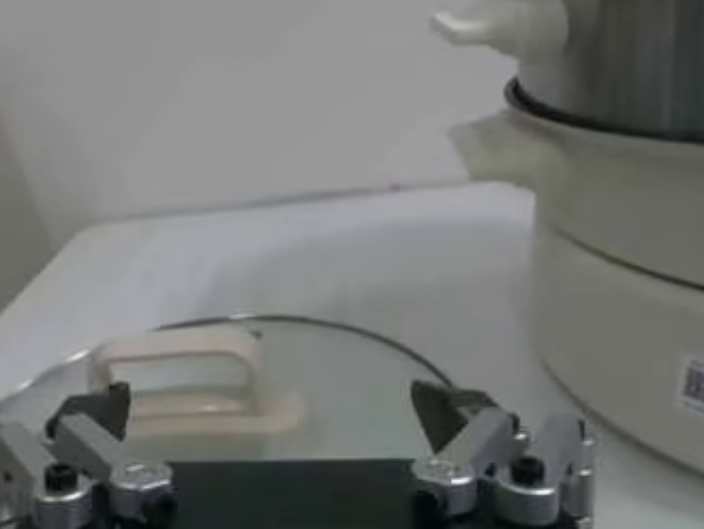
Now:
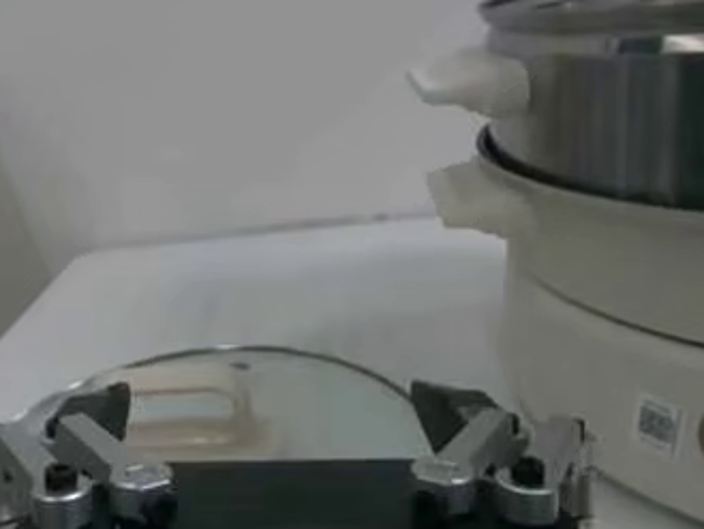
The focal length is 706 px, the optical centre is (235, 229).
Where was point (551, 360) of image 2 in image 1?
[585, 322]
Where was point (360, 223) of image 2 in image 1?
[374, 194]
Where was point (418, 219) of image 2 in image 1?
[435, 188]
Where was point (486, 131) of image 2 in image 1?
[515, 82]
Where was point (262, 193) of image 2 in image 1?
[272, 163]
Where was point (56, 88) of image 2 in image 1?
[60, 56]
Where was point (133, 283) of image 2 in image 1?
[140, 255]
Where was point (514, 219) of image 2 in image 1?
[546, 168]
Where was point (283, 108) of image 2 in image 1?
[295, 74]
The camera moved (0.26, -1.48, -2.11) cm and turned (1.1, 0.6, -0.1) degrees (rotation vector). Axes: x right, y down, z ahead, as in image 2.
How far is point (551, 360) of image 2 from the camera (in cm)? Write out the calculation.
In image 1: (585, 322)
Lens distortion: small
Corrected for the turn = (585, 322) rotated by (-1.1, -0.6, 0.1) degrees = (577, 336)
Disparity in x = 577 - 551 = 26 px
Pixels from centre = 577 - 235 = 342 px
Depth = (focal length * move right - pixels from centre * move ahead) / disparity = (706 * 0.26 - 342 * (-2.11)) / 26 = (183.56 - (-721.62)) / 26 = 905.18 / 26 = 34.8 cm
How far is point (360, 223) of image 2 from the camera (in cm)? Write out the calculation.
In image 1: (374, 194)
Lens distortion: small
Corrected for the turn = (374, 194) rotated by (-1.1, -0.6, 0.1) degrees = (366, 208)
Disparity in y = 208 - 223 = -15 px
Pixels from centre = 208 - 229 = -21 px
Depth = (focal length * move down - pixels from centre * move ahead) / disparity = (706 * (-1.48) - (-21) * (-2.11)) / (-15) = (-1044.88 - 44.31) / (-15) = -1089.19 / (-15) = 72.6 cm
